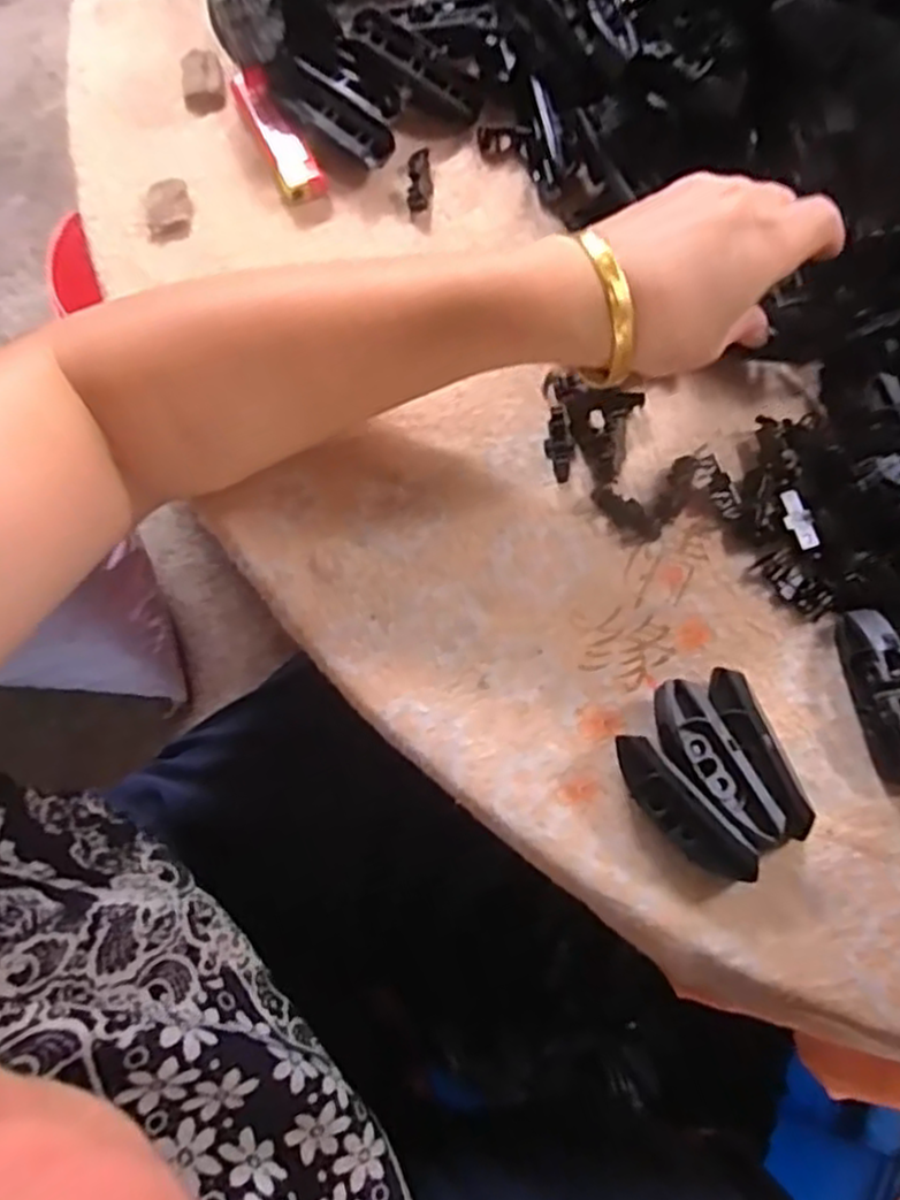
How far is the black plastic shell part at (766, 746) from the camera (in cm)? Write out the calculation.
Opposite edges: (717, 668), (804, 840)
True size ≈ 7.6 cm
Size in pixels = sqrt((804 - 717)^2 + (840 - 668)^2) = 193 px
Focal length ≈ 810 px
Depth = focal length * true size / size in pixels = 810 * 7.6 / 193 = 31.9 cm
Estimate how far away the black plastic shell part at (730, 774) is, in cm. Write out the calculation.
Opposite edges: (677, 679), (765, 854)
True size ≈ 7.7 cm
Size in pixels = sqrt((765 - 677)^2 + (854 - 679)^2) = 196 px
Depth = focal length * true size / size in pixels = 810 * 7.7 / 196 = 31.8 cm
